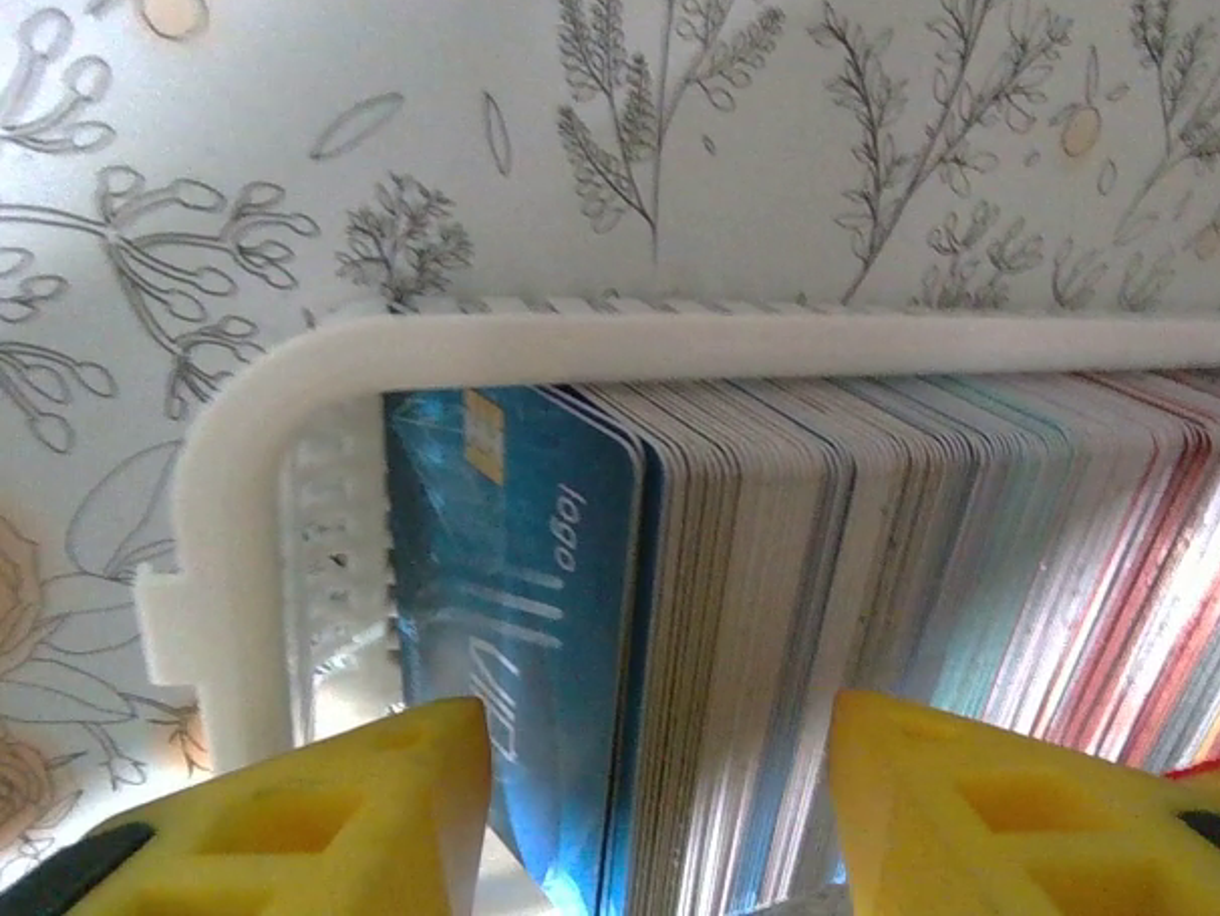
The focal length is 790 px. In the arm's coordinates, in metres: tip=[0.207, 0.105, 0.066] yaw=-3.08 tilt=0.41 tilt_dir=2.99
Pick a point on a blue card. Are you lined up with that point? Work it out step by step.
Blue card: pixel (514, 615)
Spot straight below the gripper: (660, 731)
Gap right in the image ≈ -0.012 m
Gap up in the image ≈ 0.006 m
Image right, in the arm's axes = (cos(yaw), sin(yaw)) = (cos(-3.08), sin(-3.08)) = (-0.998, -0.062)
Image up, in the arm's axes = (-sin(yaw), cos(yaw)) = (0.062, -0.998)
Move = gap right * image right + gap up * image up = -0.012 * (-0.998, -0.062) + 0.006 * (0.062, -0.998) = (0.012, -0.005) m
New position = tip + move = (0.207, 0.105) + (0.012, -0.005) = (0.219, 0.100) m
Distance to move = sqrt(0.012^2 + (-0.005)^2) = 0.013 m
Lined up (within 0.02 m)? 0.013 < 0.02, so yes
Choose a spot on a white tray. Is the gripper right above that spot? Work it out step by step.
White tray: pixel (242, 514)
Spot straight below the gripper: (660, 731)
Gap right in the image ≈ -0.037 m
Gap up in the image ≈ 0.032 m
Image right, in the arm's axes = (cos(yaw), sin(yaw)) = (cos(-3.08), sin(-3.08)) = (-0.998, -0.062)
Image up, in the arm's axes = (-sin(yaw), cos(yaw)) = (0.062, -0.998)
Move = gap right * image right + gap up * image up = -0.037 * (-0.998, -0.062) + 0.032 * (0.062, -0.998) = (0.039, -0.030) m
New position = tip + move = (0.207, 0.105) + (0.039, -0.030) = (0.246, 0.075) m
Distance to move = sqrt(0.039^2 + (-0.030)^2) = 0.049 m
Lined up (within 0.02 m)? 0.049 >= 0.02, so no
